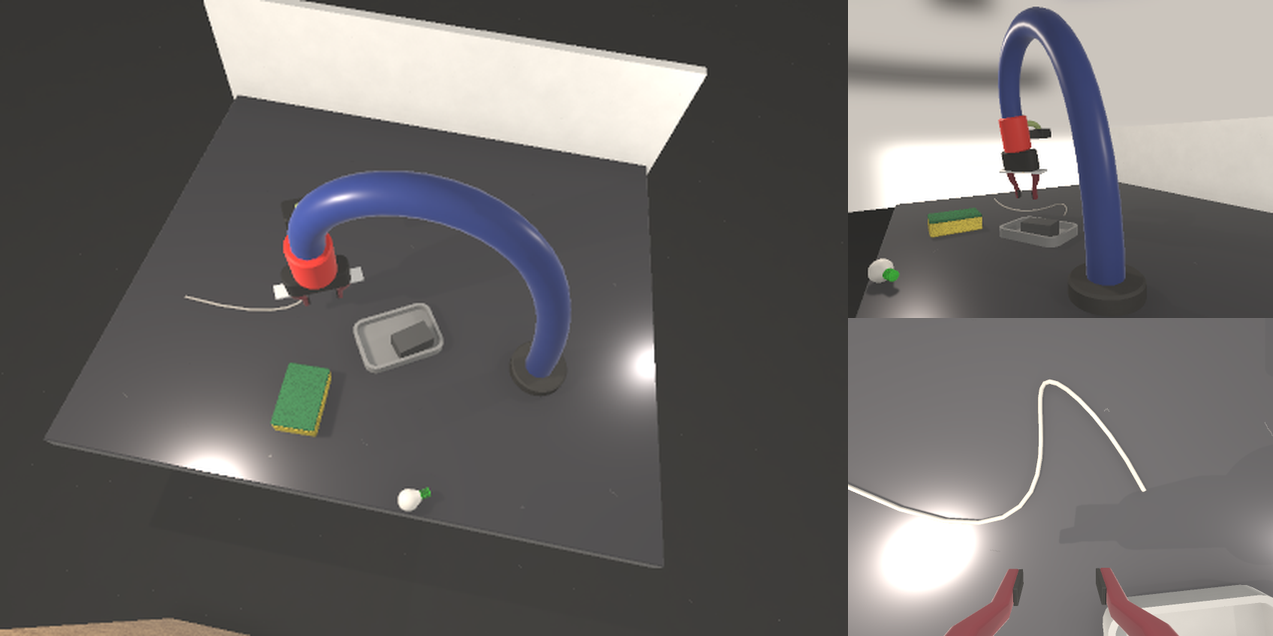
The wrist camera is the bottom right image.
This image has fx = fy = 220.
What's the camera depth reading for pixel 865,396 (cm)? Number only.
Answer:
17
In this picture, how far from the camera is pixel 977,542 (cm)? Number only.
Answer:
17
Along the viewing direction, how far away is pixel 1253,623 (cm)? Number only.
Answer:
18
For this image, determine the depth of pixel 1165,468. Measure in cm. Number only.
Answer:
18
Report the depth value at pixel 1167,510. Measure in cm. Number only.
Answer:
18
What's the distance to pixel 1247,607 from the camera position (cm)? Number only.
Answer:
18
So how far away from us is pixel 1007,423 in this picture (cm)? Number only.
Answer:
18
